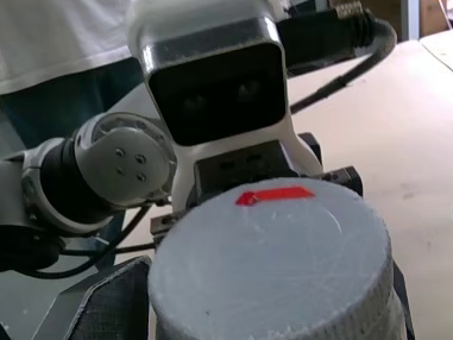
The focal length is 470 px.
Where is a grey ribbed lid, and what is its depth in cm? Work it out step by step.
Position in the image: (265, 288)
Edges: (150, 295), (391, 261)
Size in the image = √((391 - 150)² + (295 - 261)²) = 243 px
Actual size ≈ 4.4 cm
Distance = focal length × actual size / size in the image = 470 × 4.4 / 243 = 8.5 cm
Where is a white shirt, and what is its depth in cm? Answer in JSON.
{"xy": [38, 6], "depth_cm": 91.8}
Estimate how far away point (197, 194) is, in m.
0.163
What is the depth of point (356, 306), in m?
0.077
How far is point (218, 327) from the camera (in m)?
0.078
